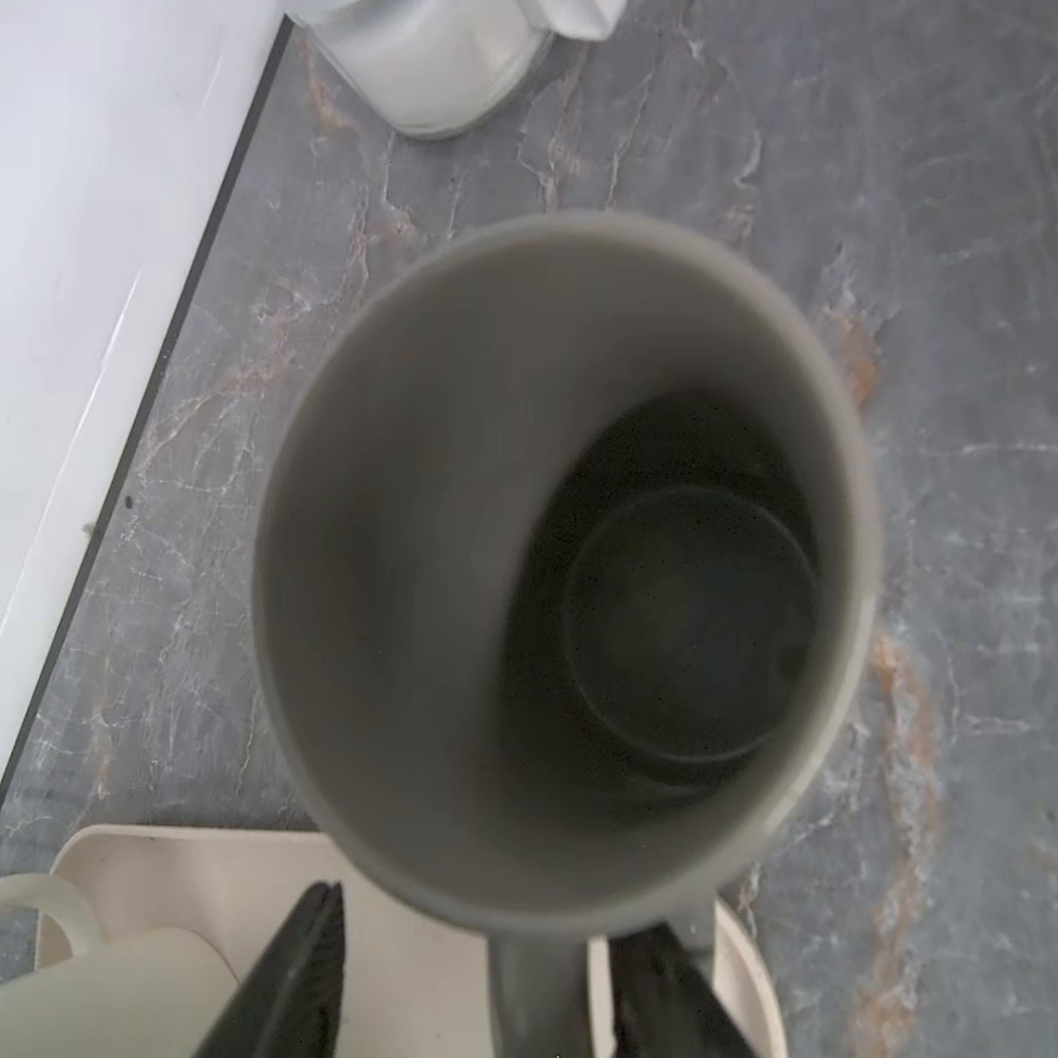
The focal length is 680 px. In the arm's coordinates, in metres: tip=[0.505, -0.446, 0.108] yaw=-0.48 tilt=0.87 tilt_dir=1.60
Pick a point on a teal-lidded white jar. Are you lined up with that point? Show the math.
Teal-lidded white jar: at (405, 15)
Spot straight below the gripper: (654, 827)
Offset right in the image ~ -0.041 m
Offset up in the image ~ 0.212 m
Image right, in the arm's axes = (cos(yaw), sin(yaw)) = (cos(-0.48), sin(-0.48)) = (0.887, -0.462)
Image up, in the arm's axes = (-sin(yaw), cos(yaw)) = (0.462, 0.887)
Move = offset right * image right + offset up * image up = -0.041 * (0.887, -0.462) + 0.212 * (0.462, 0.887) = (0.062, 0.207) m
New position = tip + move = (0.505, -0.446) + (0.062, 0.207) = (0.567, -0.239) m
Length of the move = sqrt(0.062**2 + 0.207**2) = 0.216 m
Lined up (within 0.02 m)? 0.216 >= 0.02, so no
